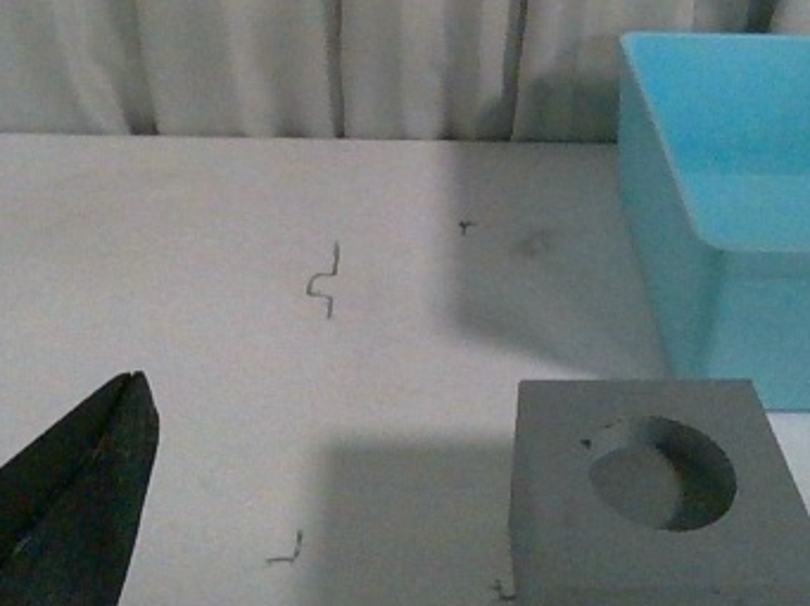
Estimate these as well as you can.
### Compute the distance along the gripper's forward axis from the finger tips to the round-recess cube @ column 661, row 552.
around 0.118m

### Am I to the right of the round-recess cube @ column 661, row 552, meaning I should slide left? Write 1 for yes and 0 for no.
0

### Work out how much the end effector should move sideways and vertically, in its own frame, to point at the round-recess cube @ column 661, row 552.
right: 0.062m; down: 0.175m

